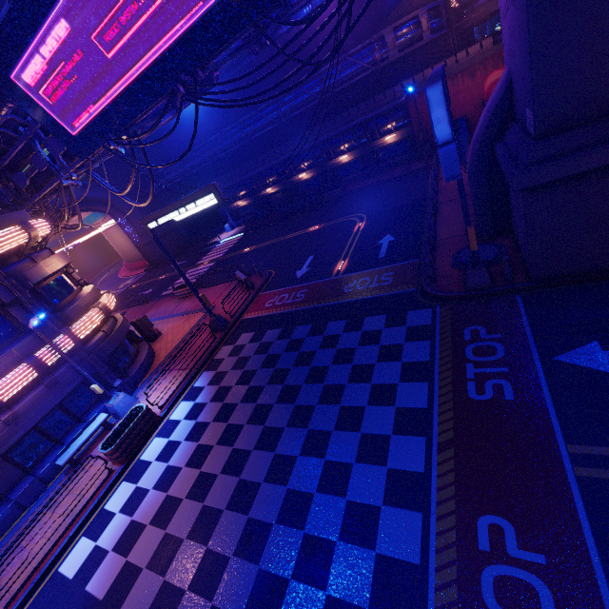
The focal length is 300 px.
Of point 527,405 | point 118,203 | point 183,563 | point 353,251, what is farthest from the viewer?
point 118,203

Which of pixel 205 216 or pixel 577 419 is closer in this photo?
pixel 577 419

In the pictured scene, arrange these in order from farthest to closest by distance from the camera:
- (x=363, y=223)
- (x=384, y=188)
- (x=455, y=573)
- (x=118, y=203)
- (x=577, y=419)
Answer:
(x=118, y=203)
(x=384, y=188)
(x=363, y=223)
(x=577, y=419)
(x=455, y=573)

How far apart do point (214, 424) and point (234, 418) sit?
0.92m

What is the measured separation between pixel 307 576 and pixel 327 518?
1180 mm

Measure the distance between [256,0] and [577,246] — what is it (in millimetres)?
12237

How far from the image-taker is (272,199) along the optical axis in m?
39.0

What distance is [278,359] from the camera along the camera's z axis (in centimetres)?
1370

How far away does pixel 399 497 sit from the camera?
7.18 m

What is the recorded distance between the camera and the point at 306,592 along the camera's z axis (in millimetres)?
6496

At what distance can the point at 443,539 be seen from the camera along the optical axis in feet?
20.4

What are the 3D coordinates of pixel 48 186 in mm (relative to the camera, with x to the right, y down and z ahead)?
(-14515, -6651, 17234)

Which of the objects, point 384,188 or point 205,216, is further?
point 384,188

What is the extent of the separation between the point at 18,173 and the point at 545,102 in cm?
2471

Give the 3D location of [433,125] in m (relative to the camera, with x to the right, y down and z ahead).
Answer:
(2.05, -2.86, 4.85)

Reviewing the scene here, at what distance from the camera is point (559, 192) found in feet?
28.6

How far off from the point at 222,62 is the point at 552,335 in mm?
14312

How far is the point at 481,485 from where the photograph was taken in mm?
6660

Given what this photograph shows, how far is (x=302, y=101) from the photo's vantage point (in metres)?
29.2

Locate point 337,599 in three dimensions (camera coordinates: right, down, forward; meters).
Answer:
(0.67, 5.99, 6.19)

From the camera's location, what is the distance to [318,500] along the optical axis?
312 inches

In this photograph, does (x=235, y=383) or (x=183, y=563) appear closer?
(x=183, y=563)

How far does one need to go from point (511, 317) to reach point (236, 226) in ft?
126
